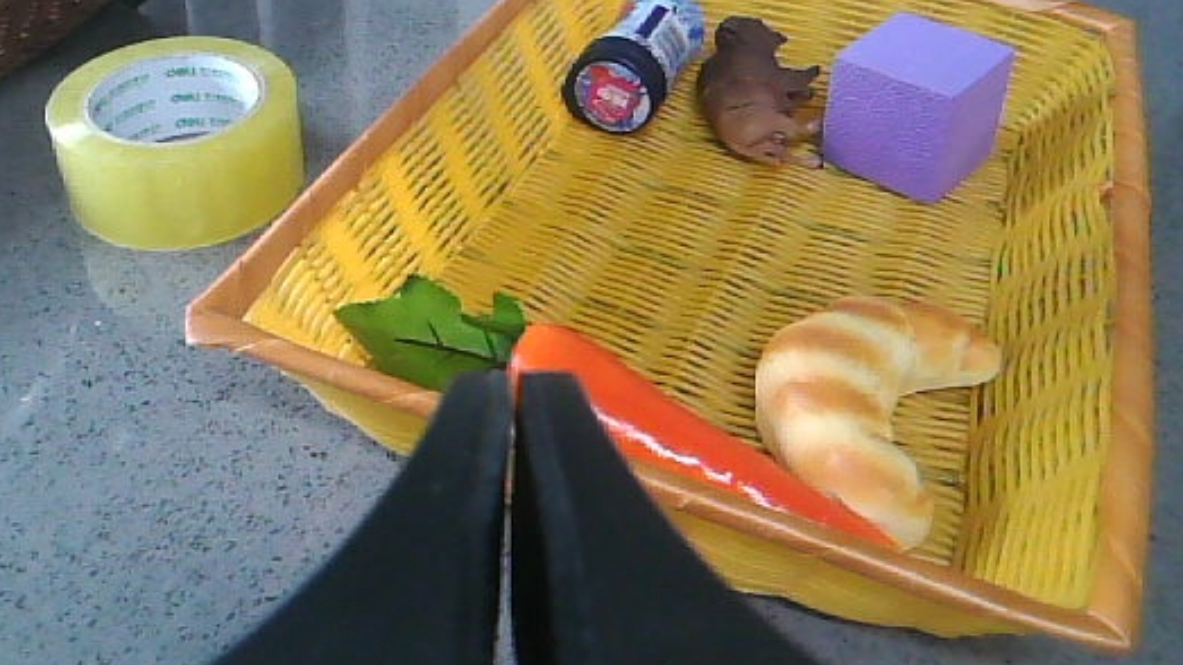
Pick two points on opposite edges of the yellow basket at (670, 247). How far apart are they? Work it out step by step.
Actual span ~ 29.1 cm
Opposite edges: (316, 184), (1149, 343)
Apparent span = sqrt((1149 - 316)**2 + (343 - 184)**2) = 848 px
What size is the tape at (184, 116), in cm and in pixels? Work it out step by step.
Actual span ~ 10.8 cm
Opposite edges: (57, 157), (299, 129)
Apparent span = sqrt((299 - 57)**2 + (157 - 129)**2) = 244 px
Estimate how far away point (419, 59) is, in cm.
65.4
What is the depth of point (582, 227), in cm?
51.5
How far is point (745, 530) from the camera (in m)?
0.303
